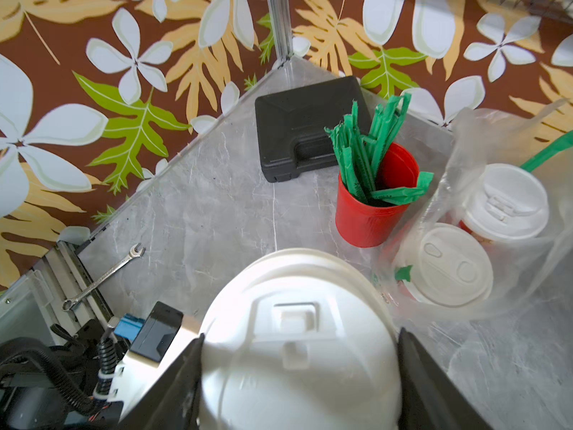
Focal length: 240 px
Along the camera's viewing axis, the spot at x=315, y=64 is sixty-seven centimetres out.
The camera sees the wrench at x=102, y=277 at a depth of forty-nine centimetres.
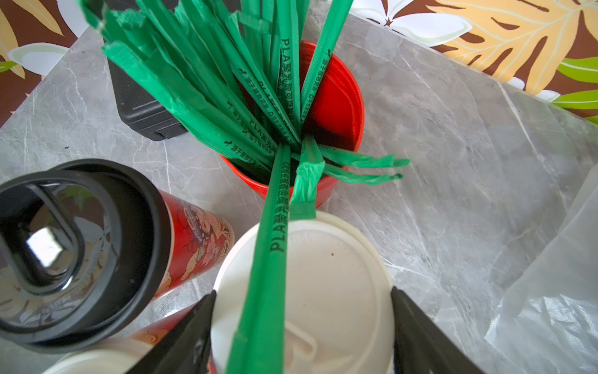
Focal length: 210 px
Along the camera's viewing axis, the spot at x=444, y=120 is thirty centimetres out.
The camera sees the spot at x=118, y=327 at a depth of ten centimetres.
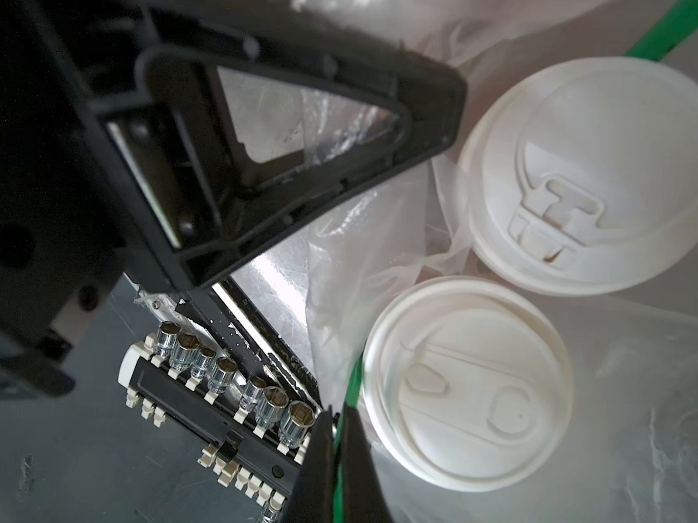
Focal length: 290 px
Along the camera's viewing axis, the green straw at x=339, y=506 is six centimetres out.
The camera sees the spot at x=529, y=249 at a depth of twelve centimetres.
